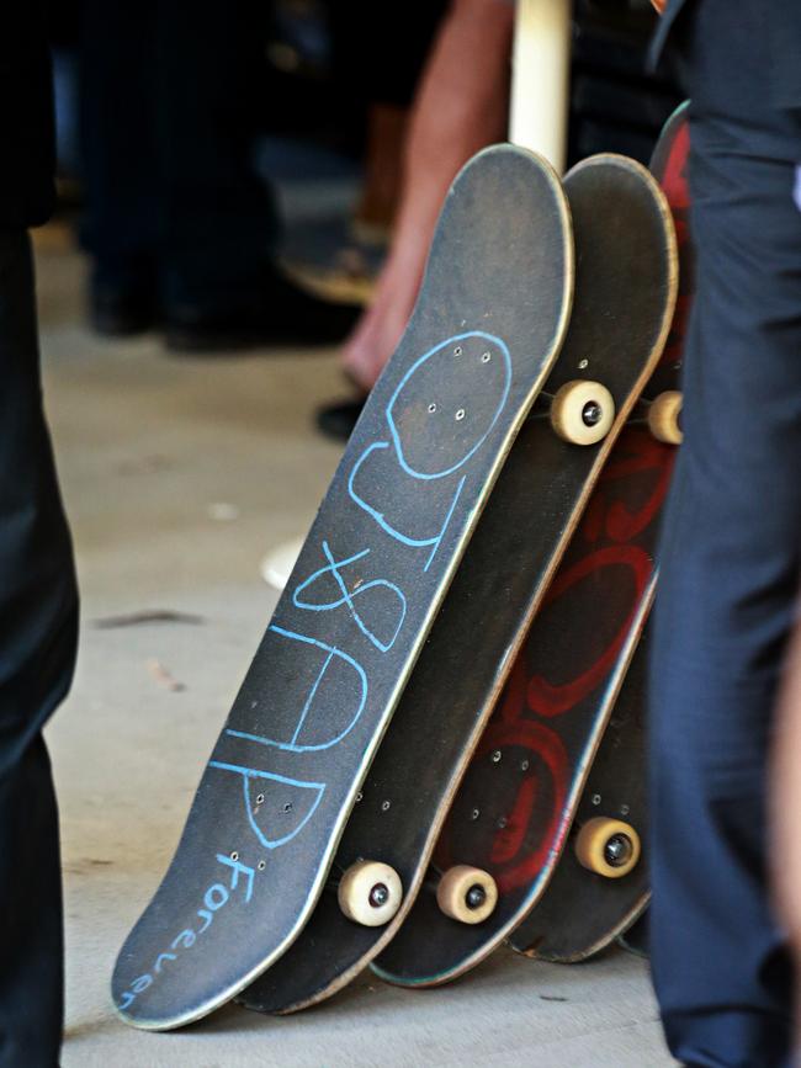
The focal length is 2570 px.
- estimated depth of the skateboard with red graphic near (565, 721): 7 feet
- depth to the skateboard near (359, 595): 7 feet
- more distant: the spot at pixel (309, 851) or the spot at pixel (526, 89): The spot at pixel (526, 89)
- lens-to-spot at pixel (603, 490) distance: 7 feet
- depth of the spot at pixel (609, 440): 7 feet
